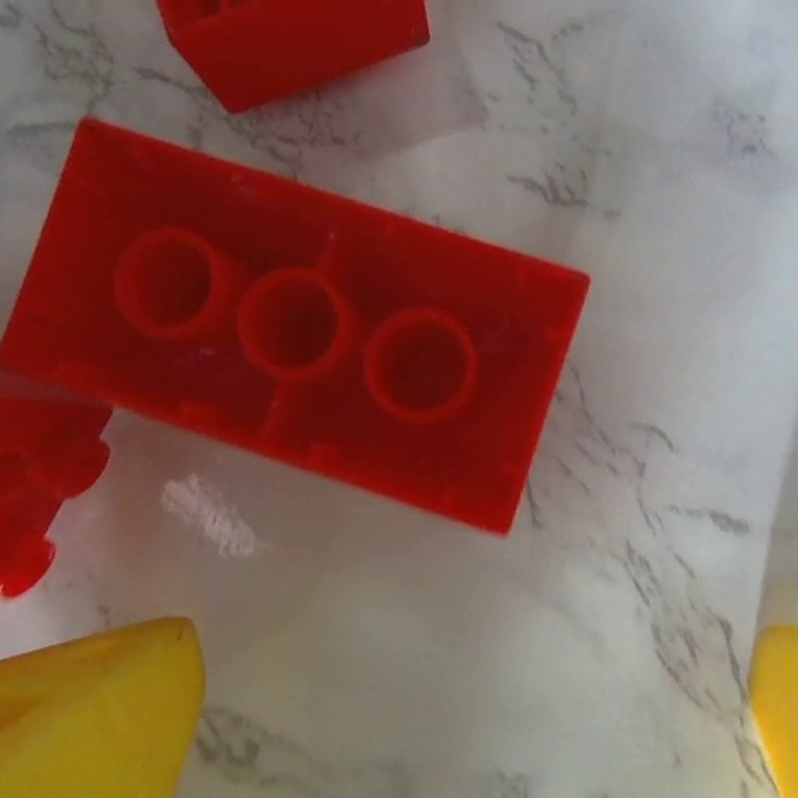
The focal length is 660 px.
The upturned red brick near (293, 325) lies ahead of the gripper tips, along the gripper axis, by 9 millimetres.
In the photo, the upturned red brick near (293, 325) is found to the left of the gripper.
The tool-frame vertical offset from the gripper line to the upturned red brick near (293, 325) comes out to 46 millimetres up.
